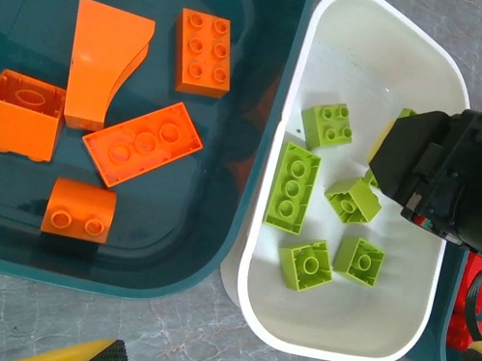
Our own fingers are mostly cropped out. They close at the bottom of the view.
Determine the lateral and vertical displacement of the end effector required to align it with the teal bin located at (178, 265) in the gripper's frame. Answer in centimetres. 6.9 to the left, 5.2 down
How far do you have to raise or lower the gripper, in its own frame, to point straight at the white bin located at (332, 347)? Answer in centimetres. 11.2 down
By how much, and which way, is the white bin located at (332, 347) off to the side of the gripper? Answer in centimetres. 2.6 to the right
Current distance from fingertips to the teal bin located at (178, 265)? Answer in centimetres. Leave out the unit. 14.8
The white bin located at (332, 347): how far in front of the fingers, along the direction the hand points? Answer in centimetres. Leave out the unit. 11.7
